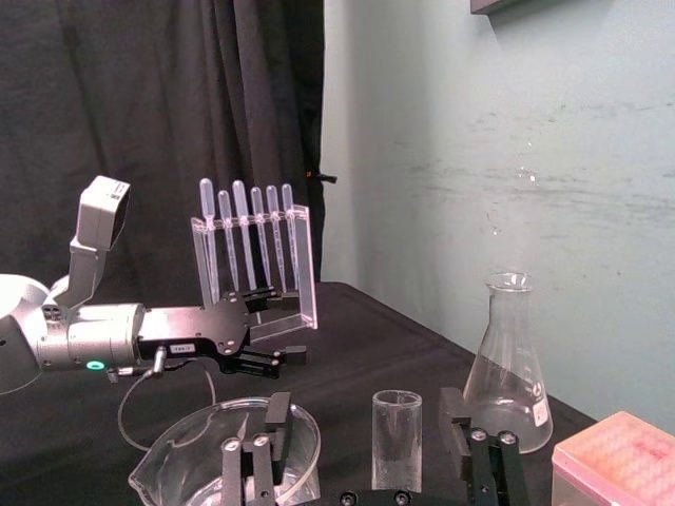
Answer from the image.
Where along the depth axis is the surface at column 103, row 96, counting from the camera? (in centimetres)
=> Its depth is about 102.3 centimetres.
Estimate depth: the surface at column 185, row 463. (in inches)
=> The surface at column 185, row 463 sits about 9.6 inches away.
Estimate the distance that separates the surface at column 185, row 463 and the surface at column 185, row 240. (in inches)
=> roughly 39.2 inches
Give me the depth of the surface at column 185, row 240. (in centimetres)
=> Maybe 116.1 centimetres.
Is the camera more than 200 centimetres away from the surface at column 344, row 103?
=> No.
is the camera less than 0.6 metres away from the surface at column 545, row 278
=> No.
